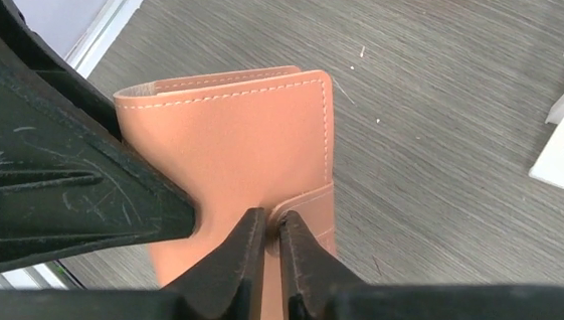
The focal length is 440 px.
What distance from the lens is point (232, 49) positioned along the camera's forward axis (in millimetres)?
431

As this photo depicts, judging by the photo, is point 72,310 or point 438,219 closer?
point 72,310

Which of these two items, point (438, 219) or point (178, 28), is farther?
point (178, 28)

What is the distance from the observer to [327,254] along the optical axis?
4.01 inches

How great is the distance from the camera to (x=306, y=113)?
0.478ft

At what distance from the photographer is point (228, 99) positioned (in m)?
0.137

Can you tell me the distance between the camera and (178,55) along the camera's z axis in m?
0.446

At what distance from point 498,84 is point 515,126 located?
0.038 meters

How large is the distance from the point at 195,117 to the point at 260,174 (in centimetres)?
3.0

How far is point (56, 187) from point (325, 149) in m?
0.086

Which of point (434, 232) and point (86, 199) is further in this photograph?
point (434, 232)

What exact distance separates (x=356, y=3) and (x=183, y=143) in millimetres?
319

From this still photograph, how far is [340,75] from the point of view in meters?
0.395

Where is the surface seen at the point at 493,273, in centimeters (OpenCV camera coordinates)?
(16.0, 8.6, 32.7)

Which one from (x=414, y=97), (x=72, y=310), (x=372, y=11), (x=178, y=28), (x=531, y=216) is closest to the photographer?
(x=72, y=310)

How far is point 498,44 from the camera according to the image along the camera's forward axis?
36.4cm

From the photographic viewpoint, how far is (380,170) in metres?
0.367

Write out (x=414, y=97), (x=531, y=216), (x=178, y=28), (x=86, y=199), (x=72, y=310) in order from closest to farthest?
1. (x=72, y=310)
2. (x=86, y=199)
3. (x=531, y=216)
4. (x=414, y=97)
5. (x=178, y=28)

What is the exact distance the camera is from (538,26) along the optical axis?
35.9 cm

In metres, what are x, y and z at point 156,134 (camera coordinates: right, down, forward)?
(-0.039, -0.008, 0.135)

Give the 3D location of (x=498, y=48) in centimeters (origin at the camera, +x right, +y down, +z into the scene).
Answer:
(18.0, -9.3, 36.3)

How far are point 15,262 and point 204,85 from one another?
0.250ft

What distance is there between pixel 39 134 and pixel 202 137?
0.152 ft
